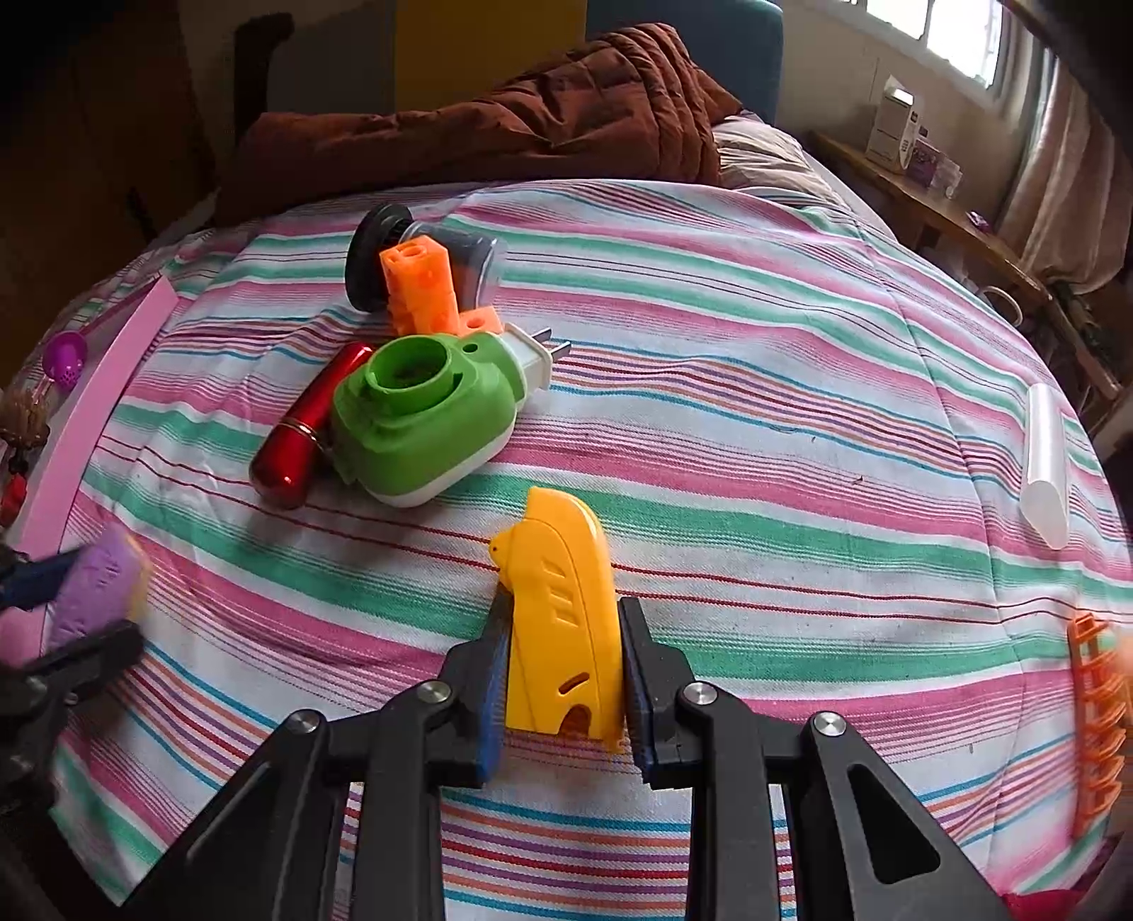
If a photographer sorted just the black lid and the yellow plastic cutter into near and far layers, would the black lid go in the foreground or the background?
the background
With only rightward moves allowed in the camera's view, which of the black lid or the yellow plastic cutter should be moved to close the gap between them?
the black lid
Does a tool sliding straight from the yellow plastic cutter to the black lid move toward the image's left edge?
yes
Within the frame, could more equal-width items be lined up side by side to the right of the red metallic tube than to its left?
yes
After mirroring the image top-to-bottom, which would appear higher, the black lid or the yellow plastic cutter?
the yellow plastic cutter
